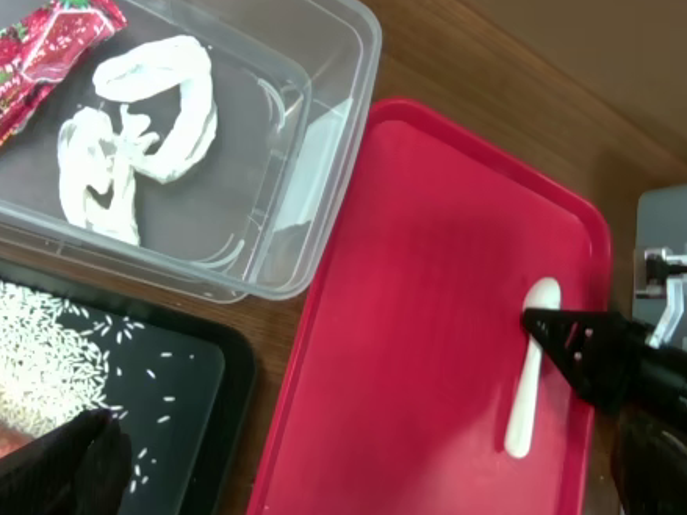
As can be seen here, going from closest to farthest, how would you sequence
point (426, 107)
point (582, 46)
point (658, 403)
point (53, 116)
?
point (53, 116) < point (658, 403) < point (426, 107) < point (582, 46)

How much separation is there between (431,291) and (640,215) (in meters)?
0.299

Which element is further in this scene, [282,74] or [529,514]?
[529,514]

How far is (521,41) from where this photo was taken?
1.638 feet

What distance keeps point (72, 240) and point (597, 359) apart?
1.160 ft

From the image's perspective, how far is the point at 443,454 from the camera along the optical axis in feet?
1.302

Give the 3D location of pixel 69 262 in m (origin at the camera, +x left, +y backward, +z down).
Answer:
(0.161, -0.307, 0.003)

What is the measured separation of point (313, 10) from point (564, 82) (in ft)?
1.090

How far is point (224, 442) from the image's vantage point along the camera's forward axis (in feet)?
1.067

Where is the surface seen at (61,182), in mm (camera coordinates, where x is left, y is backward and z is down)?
(161, -298, -43)

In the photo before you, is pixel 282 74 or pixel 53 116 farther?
pixel 282 74

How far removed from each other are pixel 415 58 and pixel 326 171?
8.26 inches

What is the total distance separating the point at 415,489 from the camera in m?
0.383

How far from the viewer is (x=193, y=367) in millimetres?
328

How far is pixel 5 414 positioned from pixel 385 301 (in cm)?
24.8

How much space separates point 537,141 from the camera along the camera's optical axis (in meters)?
0.491

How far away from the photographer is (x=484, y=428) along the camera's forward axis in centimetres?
41.7

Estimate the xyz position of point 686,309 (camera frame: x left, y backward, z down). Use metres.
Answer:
(-0.332, -0.471, 0.050)

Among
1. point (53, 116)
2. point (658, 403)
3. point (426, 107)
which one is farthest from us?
point (426, 107)

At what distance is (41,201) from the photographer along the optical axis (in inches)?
11.97

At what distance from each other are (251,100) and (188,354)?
181mm

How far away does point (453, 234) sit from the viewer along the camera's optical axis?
0.429 m

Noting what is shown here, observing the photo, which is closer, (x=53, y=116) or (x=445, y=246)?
(x=53, y=116)
